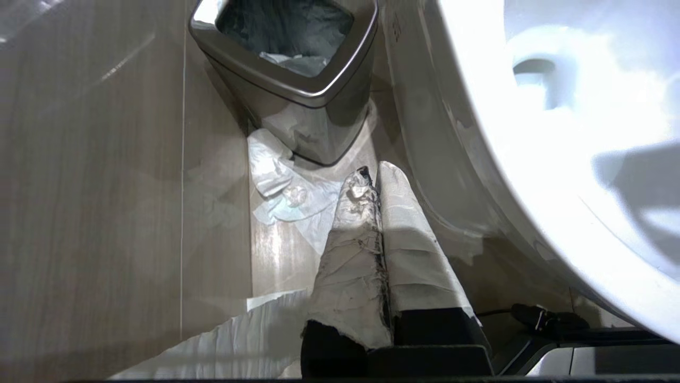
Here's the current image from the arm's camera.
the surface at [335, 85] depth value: 47 cm
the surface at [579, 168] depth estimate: 46 cm
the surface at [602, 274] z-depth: 28 cm
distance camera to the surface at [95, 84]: 31 cm
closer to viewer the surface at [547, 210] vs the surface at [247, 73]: The surface at [547, 210]
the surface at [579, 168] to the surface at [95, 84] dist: 56 cm
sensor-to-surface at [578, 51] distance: 50 cm
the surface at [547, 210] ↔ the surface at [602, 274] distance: 6 cm
